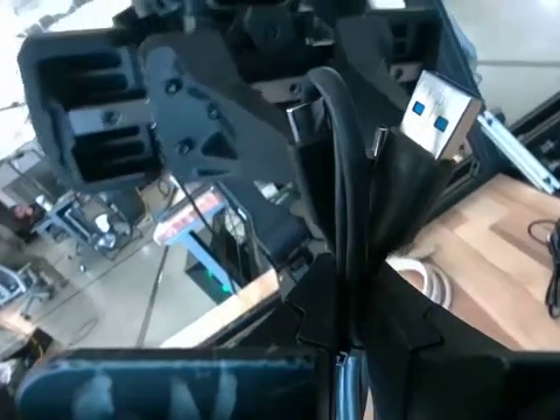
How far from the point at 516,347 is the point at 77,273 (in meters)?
5.192

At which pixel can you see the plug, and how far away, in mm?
[413,177], 87 mm

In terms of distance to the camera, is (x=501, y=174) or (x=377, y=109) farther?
(x=501, y=174)

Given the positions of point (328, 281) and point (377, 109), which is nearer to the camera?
point (328, 281)

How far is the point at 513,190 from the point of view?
0.548m

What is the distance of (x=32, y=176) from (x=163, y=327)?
285.6 cm

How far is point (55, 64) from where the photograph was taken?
148 millimetres

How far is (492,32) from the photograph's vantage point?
301.4cm

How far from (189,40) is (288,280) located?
52.1 centimetres

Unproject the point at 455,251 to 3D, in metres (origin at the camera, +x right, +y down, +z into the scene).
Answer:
(0.257, 0.061, 0.529)

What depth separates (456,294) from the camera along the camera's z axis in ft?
1.544

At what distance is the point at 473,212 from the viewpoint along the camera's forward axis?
569mm

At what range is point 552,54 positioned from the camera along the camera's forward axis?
250.4 cm

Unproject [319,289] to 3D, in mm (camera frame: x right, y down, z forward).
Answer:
(8, 17, 79)

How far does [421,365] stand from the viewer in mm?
54

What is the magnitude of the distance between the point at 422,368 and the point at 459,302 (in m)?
0.465

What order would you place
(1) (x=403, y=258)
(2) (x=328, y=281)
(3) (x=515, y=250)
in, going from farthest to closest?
(1) (x=403, y=258) → (3) (x=515, y=250) → (2) (x=328, y=281)

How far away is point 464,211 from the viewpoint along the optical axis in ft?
1.912

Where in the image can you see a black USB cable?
[336,152]
